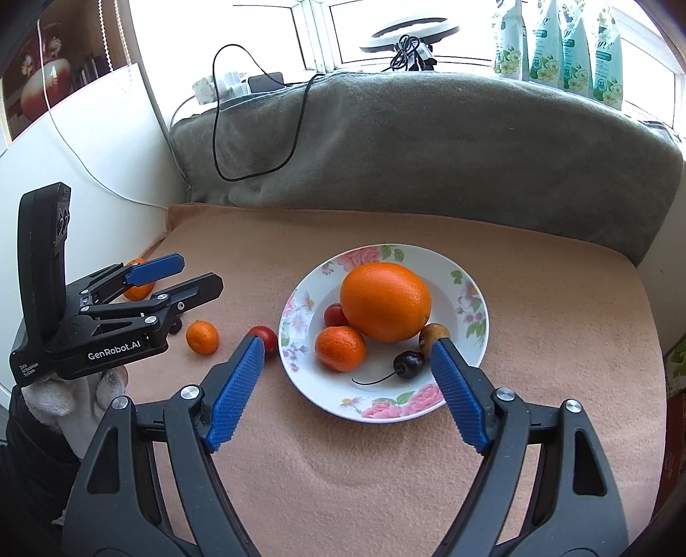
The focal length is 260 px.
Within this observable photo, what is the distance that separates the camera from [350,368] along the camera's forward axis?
0.643 ft

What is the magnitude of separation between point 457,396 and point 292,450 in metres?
0.155

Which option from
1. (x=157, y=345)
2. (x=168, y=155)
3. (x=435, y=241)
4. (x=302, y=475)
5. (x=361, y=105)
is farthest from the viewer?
(x=168, y=155)

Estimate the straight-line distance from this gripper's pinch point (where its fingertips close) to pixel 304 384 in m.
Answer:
0.081

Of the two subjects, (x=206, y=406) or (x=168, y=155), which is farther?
(x=168, y=155)

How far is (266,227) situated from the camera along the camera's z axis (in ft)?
1.293

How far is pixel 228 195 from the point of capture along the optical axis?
45.4cm

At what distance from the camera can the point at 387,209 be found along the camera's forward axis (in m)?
0.327

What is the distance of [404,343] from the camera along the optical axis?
21.6 cm

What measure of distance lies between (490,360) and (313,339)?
15.8 cm

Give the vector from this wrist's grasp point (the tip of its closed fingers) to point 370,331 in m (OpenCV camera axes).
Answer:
(0.019, 0.011, 0.073)

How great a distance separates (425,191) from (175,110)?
51.9cm

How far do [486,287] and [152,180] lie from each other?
1.963ft

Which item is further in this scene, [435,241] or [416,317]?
[435,241]

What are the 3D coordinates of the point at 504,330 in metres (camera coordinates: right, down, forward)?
(0.148, 0.055, 0.208)

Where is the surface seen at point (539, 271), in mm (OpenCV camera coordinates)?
(215, 1, 235)

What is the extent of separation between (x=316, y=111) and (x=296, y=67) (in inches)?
31.70

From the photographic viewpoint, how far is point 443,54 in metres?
0.675

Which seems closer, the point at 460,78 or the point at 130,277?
the point at 130,277

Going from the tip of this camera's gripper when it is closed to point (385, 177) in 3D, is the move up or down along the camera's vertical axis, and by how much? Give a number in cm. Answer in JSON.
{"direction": "up", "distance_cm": 14.3}

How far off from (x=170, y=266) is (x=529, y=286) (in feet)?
1.158

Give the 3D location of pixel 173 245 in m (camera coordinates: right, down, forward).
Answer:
(-0.328, -0.048, 0.429)

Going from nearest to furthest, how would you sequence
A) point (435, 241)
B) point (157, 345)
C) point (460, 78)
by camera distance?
1. point (157, 345)
2. point (460, 78)
3. point (435, 241)

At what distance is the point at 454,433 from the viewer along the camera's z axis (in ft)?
0.516

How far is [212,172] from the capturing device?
1.398 feet

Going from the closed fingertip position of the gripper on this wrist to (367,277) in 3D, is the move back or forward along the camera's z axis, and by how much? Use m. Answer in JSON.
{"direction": "forward", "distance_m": 0.075}

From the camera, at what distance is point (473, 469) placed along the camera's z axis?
132 mm
